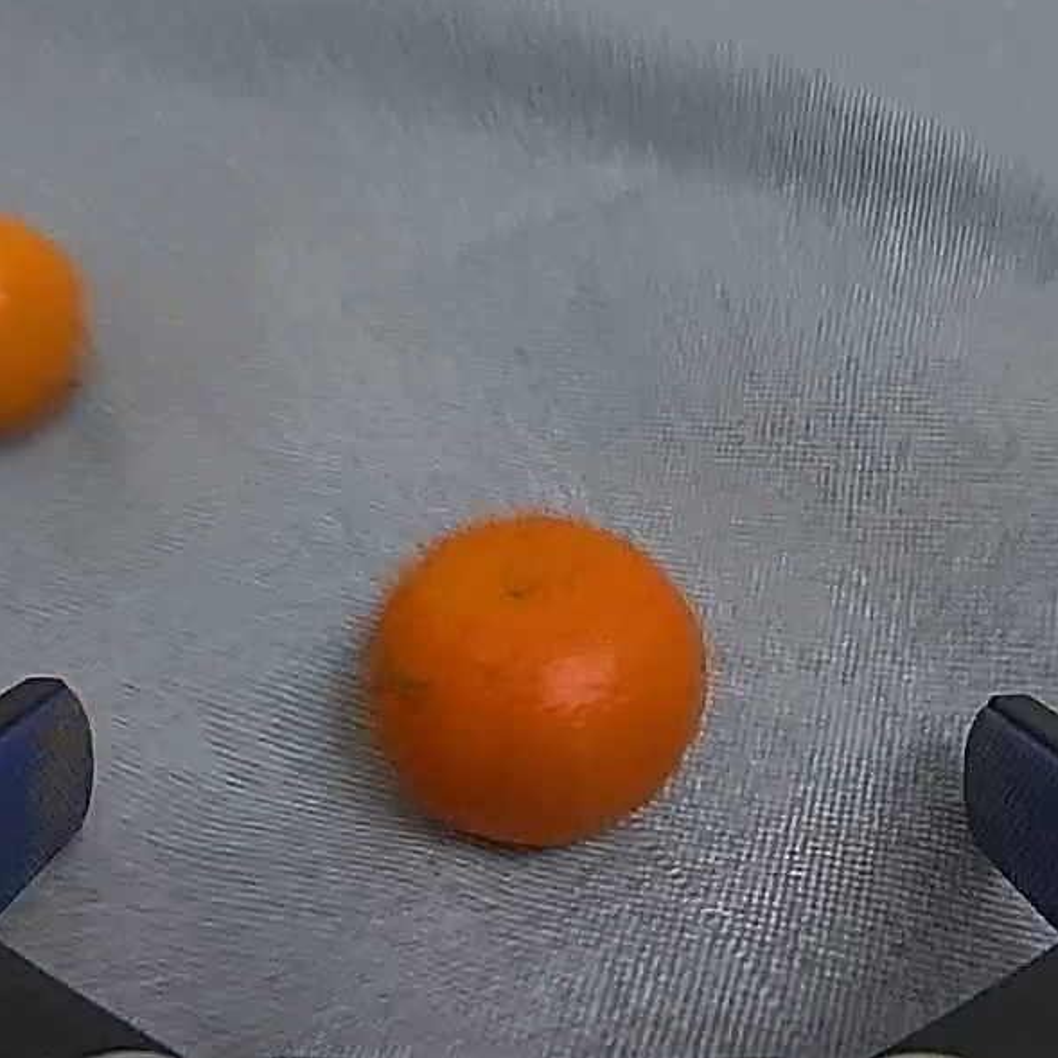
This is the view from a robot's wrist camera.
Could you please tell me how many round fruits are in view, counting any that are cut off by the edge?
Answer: There are two round fruits in view.
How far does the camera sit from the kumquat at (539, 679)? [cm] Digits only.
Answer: 13.3
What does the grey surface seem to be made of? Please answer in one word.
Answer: Fabric
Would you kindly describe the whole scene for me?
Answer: An orange citrus fruit rests on a grey, finely textured surface, between the two dark blue and black tips of a gripper. Another orange fruit is partly visible at the left edge. The grey surface has a soft, darker fold or shadow running across the upper part of the view.
